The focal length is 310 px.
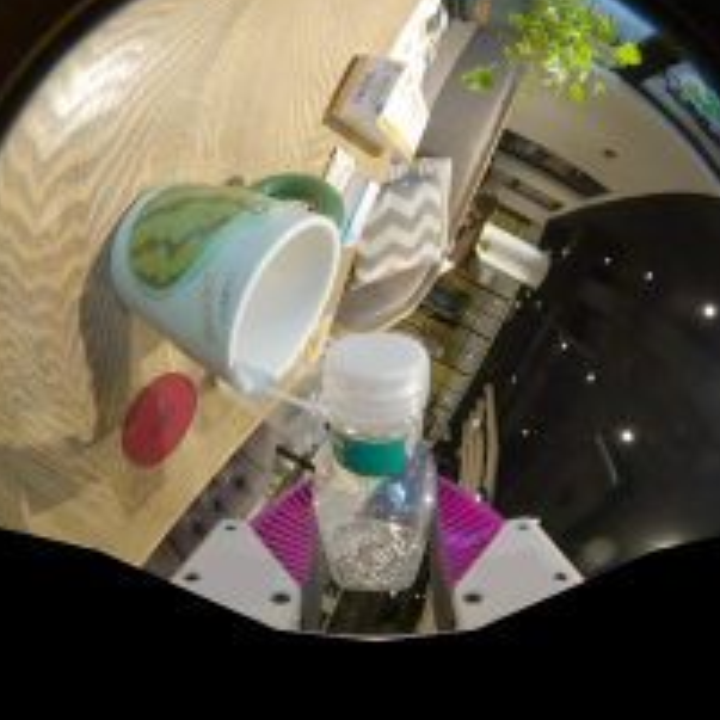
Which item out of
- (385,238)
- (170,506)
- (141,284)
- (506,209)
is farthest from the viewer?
(506,209)

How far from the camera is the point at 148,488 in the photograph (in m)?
0.220

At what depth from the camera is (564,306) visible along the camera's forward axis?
13.525 ft

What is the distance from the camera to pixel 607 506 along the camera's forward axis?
6.299ft

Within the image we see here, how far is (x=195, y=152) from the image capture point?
12.7 centimetres

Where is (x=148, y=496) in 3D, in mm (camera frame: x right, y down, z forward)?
(-202, 128, 222)

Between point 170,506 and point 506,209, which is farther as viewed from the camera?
point 506,209

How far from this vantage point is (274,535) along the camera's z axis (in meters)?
0.094

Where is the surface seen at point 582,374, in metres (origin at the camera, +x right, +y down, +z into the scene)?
(2.754, 0.186, 3.184)

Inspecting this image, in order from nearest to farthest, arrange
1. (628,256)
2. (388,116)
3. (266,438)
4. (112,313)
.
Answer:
(112,313) < (388,116) < (266,438) < (628,256)

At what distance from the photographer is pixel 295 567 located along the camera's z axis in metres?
0.077

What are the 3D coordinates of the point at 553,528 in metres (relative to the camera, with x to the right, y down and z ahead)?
(2.051, 1.834, 2.514)

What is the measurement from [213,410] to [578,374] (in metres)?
4.143

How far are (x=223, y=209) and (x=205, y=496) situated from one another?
76.3 centimetres

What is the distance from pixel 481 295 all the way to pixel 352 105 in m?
6.171

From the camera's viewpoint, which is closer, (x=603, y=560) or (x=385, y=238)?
(x=385, y=238)

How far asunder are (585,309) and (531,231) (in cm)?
264.2

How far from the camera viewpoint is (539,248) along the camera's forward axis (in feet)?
16.356

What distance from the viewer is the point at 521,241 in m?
4.346

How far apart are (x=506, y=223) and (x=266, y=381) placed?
6558 mm

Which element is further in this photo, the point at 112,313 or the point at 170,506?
the point at 170,506

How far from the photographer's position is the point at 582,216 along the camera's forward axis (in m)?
3.614

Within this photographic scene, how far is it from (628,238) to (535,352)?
2555mm
